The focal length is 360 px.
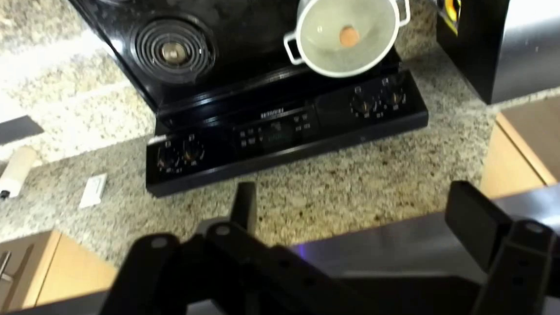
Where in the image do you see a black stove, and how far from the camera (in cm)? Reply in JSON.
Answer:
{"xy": [256, 15], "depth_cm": 93.2}

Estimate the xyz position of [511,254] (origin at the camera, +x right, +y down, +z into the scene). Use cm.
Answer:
(6.2, 2.6, 9.5)

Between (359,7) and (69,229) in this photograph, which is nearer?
(359,7)

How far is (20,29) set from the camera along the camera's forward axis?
0.954 m

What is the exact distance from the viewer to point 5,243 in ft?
2.126

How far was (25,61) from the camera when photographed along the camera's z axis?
1.022 metres

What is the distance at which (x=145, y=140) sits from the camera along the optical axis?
4.071 ft

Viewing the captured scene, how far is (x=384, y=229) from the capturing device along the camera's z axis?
1.004 ft

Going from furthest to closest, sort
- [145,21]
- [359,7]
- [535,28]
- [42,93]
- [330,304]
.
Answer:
[42,93], [145,21], [359,7], [535,28], [330,304]

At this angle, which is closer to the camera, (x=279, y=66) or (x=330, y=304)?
(x=330, y=304)

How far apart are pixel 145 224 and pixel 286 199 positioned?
40.0 centimetres

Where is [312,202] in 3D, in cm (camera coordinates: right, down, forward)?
(8.3, 11.3, 89.2)

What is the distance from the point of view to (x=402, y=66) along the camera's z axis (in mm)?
953

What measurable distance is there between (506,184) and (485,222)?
53.4cm

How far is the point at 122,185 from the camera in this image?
1.119 meters

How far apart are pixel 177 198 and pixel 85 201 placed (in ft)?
1.066

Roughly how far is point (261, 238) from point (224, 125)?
337mm

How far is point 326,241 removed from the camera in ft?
1.032
